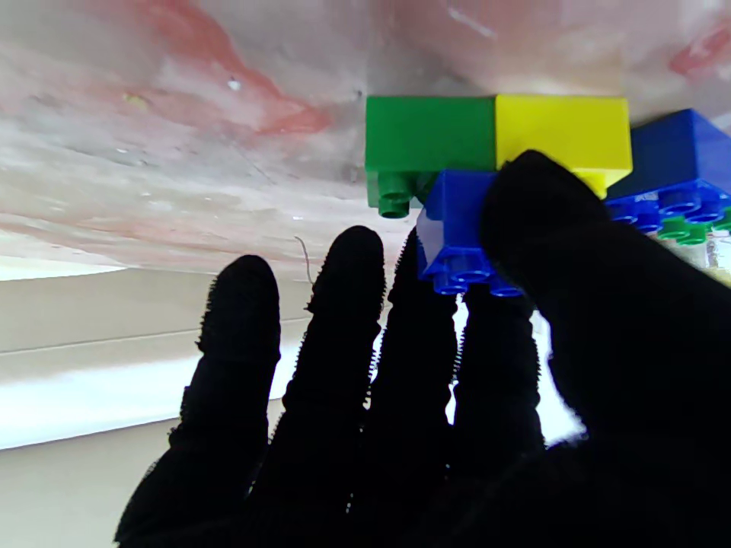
Straight-line distance, the surface at x=261, y=64 to the surface at x=8, y=413: 0.379 m.
The distance from the camera to the surface at x=693, y=278 comes out to 0.058 m.
From the look of it, the surface at x=261, y=64 is 0.094 m from the camera.
The surface at x=165, y=274 lies at roughly 0.411 m from the camera.
The depth of the surface at x=15, y=513 is 0.325 m.
Relative to the camera, the surface at x=23, y=189 sits at a depth of 0.187 m.
